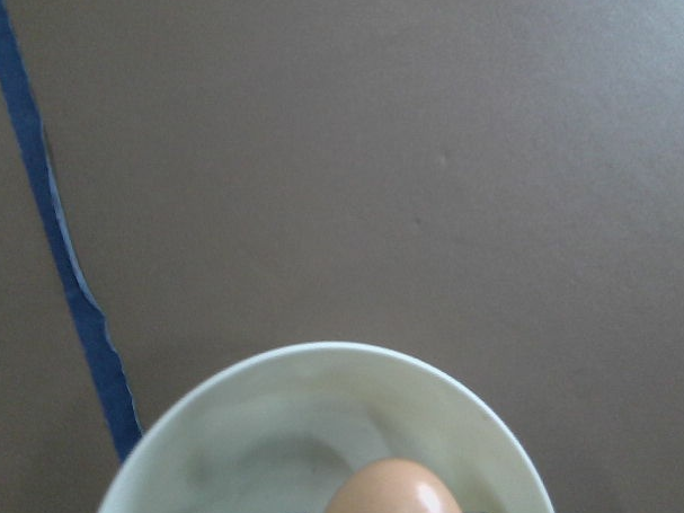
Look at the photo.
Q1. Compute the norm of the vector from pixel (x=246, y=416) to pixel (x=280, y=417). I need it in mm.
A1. 11mm

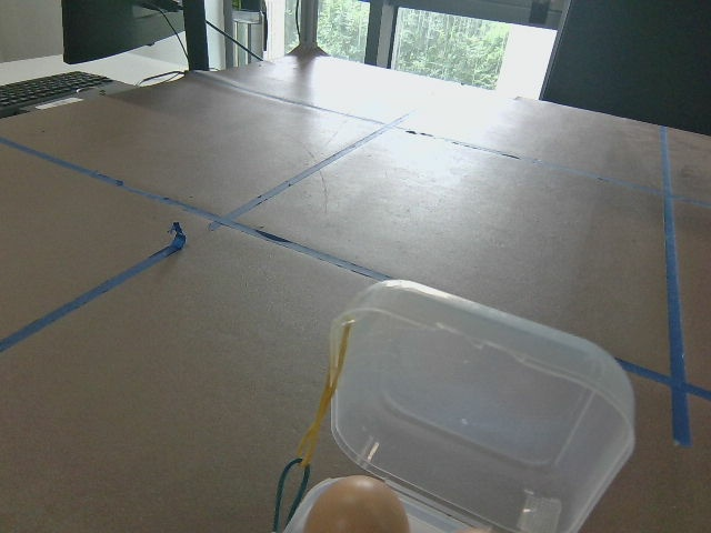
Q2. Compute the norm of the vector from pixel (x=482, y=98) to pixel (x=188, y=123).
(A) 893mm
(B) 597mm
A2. (B)

